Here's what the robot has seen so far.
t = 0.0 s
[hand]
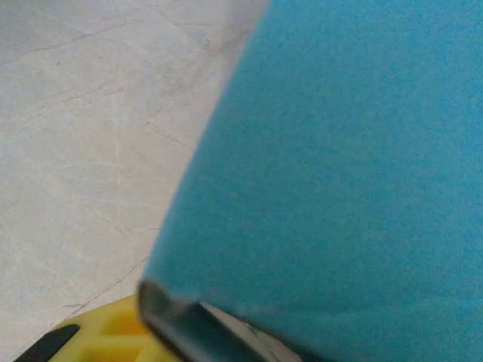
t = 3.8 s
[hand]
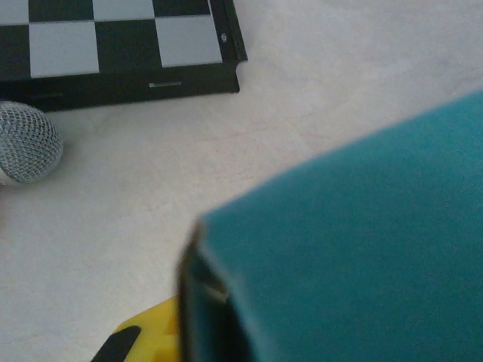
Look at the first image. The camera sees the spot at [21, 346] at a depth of 118 millimetres.
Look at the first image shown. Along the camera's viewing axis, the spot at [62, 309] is 125 millimetres out.
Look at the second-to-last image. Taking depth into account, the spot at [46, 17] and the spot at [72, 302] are 147 millimetres apart.
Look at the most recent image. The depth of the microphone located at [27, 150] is 171 millimetres.
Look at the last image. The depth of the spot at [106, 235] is 200 millimetres.
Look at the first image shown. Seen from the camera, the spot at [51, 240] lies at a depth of 131 millimetres.
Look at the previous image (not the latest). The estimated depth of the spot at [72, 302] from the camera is 127 millimetres.
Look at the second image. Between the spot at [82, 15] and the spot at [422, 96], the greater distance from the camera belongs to the spot at [422, 96].
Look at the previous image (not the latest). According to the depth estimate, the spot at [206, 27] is 184 millimetres from the camera.
